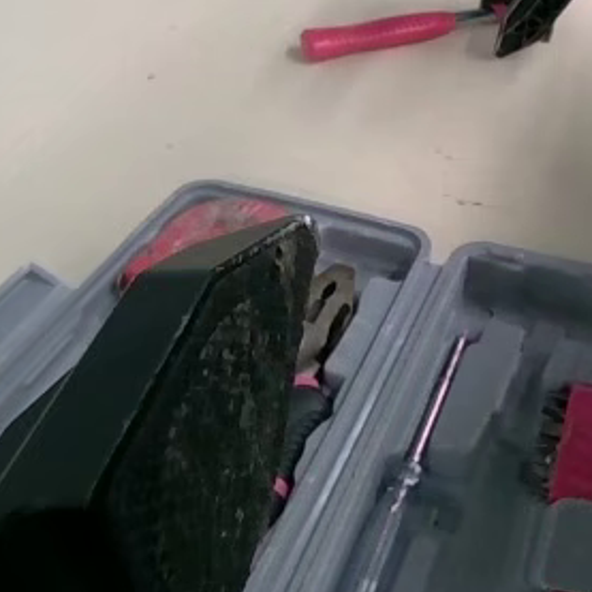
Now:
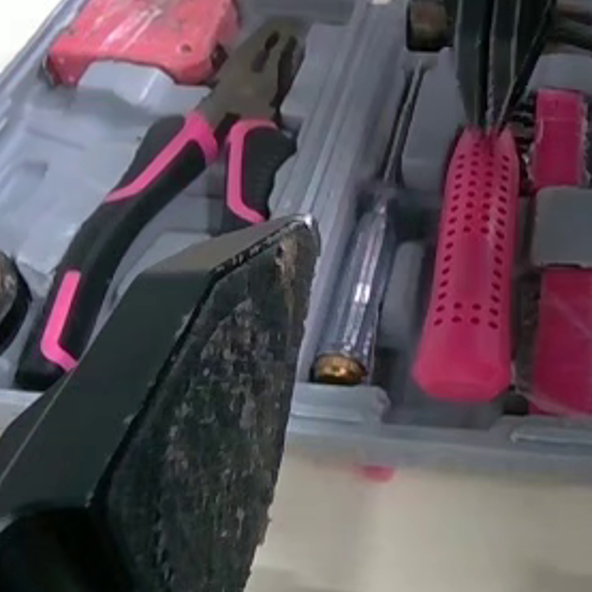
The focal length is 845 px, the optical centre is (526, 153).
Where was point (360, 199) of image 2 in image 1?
[383, 480]
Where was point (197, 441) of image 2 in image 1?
on the gripper
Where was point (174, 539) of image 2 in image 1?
on the gripper
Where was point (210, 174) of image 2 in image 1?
hidden
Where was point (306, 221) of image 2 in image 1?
on the gripper
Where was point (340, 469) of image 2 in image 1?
out of view
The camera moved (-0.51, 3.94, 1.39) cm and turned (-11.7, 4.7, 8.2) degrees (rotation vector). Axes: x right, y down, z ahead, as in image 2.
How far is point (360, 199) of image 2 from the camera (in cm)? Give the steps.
In image 1: (383, 480)
Lens distortion: small
With the camera's turn undone = (383, 480) rotated by (11.7, -4.7, -8.2) degrees = (355, 318)
Parallax in y = 318 - 199 = 119 px
Pixels from centre = 318 - 153 = 165 px
Depth = (focal length * move down - pixels from centre * move ahead) / parallax = (845 * 3.94 - 165 * 1.39) / 119 = (3329.3 - 229.35) / 119 = 3099.95 / 119 = 26.0 cm
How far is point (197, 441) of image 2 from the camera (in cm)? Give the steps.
In image 1: it moves with the camera, so can't triangulate
Depth by eye ~ 6.7 cm
